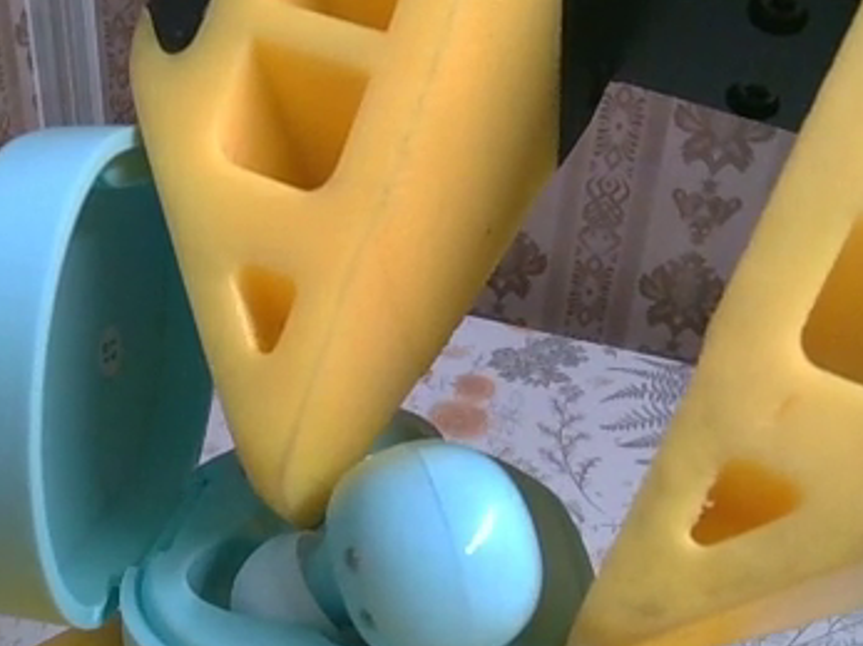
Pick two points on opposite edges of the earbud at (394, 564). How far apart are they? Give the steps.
Real span ≈ 1.4 cm
Edge pixels: (368, 644), (436, 441)
Span in pixels = √((436 − 368)² + (644 − 441)²) = 214 px
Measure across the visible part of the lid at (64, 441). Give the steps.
Real span ≈ 3.8 cm
Edge pixels: (57, 621), (78, 127)
Span in pixels = √((78 − 57)² + (621 − 127)²) = 494 px
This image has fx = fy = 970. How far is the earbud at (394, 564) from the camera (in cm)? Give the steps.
Depth = focal length × real span / span in pixels = 970 × 1.4 / 214 = 6.3 cm
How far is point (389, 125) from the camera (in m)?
0.07
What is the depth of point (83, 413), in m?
0.08
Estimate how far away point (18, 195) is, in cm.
7.1
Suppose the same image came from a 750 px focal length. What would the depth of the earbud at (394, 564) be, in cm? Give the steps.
Depth = focal length × real span / span in pixels = 750 × 1.4 / 214 = 4.9 cm
